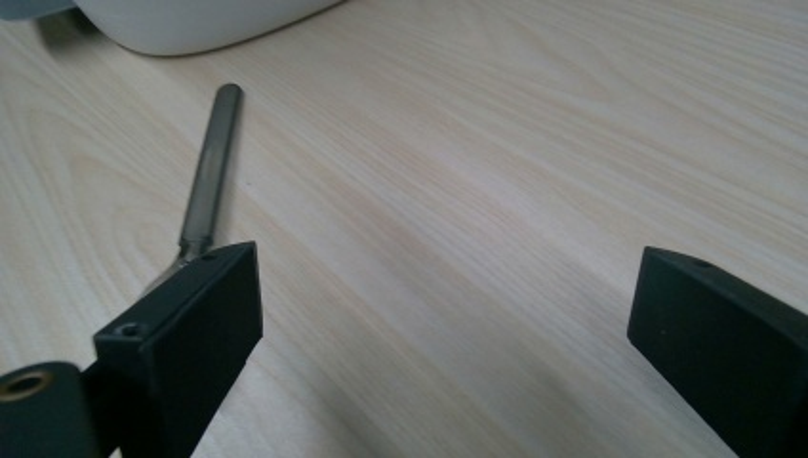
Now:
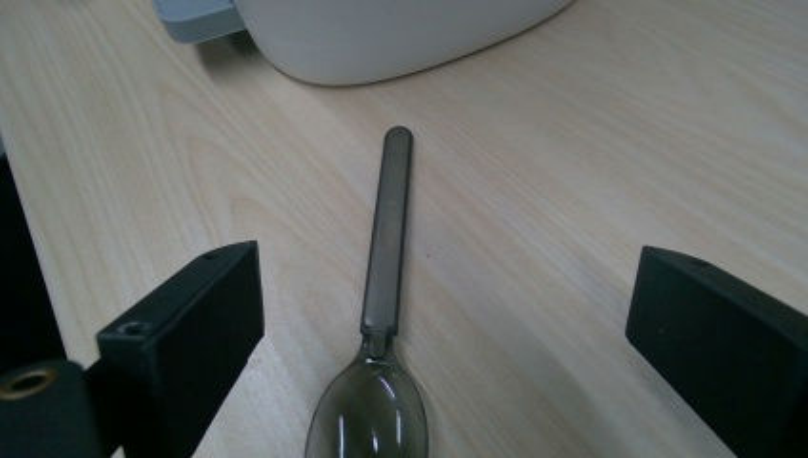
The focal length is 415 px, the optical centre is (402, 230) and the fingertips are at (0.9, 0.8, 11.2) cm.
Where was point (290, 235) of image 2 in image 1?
[126, 182]
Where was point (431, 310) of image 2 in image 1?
[250, 228]
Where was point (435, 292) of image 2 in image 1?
[252, 211]
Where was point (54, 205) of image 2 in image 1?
out of view
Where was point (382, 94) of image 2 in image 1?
[219, 60]
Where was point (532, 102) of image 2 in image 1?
[350, 55]
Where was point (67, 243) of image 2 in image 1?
out of view
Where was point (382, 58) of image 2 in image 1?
[211, 26]
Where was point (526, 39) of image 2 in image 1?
[350, 6]
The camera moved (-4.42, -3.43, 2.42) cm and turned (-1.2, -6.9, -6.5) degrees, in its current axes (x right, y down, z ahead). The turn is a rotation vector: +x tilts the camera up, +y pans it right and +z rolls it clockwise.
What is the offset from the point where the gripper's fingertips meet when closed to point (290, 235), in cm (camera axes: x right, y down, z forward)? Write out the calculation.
In image 1: (126, 182)
Lens distortion: small
Without the rotation = (126, 182) rotated by (1.2, 6.9, 6.5) degrees = (199, 150)
Shift in x = 199 − 290 = -91 px
Pixels from centre = 199 − 402 = -203 px
Depth = (focal length × move right − pixels from centre × move ahead) ÷ shift = (415 × (-4.42) − (-203) × 2.42) ÷ (-91) = (-1834.3 − (-491.26)) ÷ (-91) = -1343.04 ÷ (-91) = 14.8 cm
Right of the camera = (x − centre x) × depth ÷ focal length = (290 − 402) × 14.8 ÷ 415 = -4.0 cm
Down from the camera = (y − centre y) × depth ÷ focal length = (235 − 230) × 14.8 ÷ 415 = 0.2 cm
From the fingertips = (right, down, depth) − fingertips = (-4.0, 0.2, 14.8) − (0.9, 0.8, 11.2) = (-4.9, -0.6, 3.6) cm
Between the fingers? no
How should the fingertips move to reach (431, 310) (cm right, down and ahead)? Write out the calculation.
In image 1: (250, 228)
Lens distortion: small
Without the rotation = (250, 228) rotated by (1.2, 6.9, 6.5) degrees = (306, 206)
Shift in x = 306 − 431 = -125 px
Pixels from centre = 306 − 402 = -96 px
Depth = (focal length × move right − pixels from centre × move ahead) ÷ shift = (415 × (-4.42) − (-96) × 2.42) ÷ (-125) = (-1834.3 − (-232.32)) ÷ (-125) = -1601.98 ÷ (-125) = 12.8 cm
Right of the camera = (x − centre x) × depth ÷ focal length = (431 − 402) × 12.8 ÷ 415 = 0.9 cm
Down from the camera = (y − centre y) × depth ÷ focal length = (310 − 230) × 12.8 ÷ 415 = 2.5 cm
From the fingertips = (right, down, depth) − fingertips = (0.9, 2.5, 12.8) − (0.9, 0.8, 11.2) = (0.0, 1.7, 1.6) cm
Between the fingers? no
